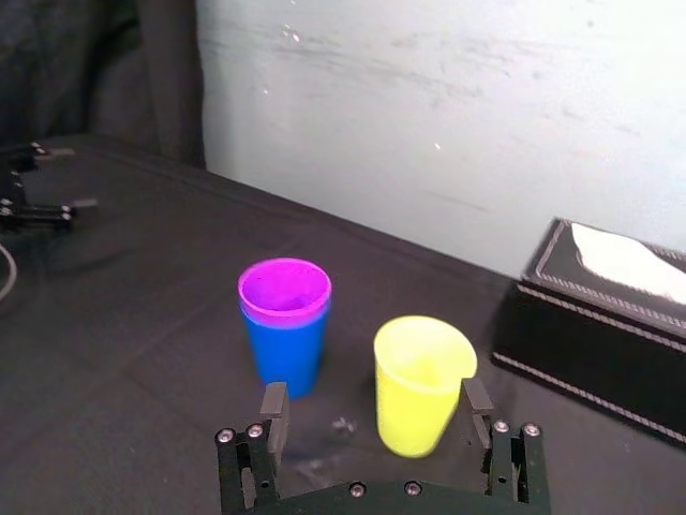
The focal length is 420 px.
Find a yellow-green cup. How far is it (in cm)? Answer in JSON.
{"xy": [424, 356], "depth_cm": 30.1}
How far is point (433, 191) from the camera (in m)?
0.773
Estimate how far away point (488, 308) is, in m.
0.436
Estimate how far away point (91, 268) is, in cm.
45.2
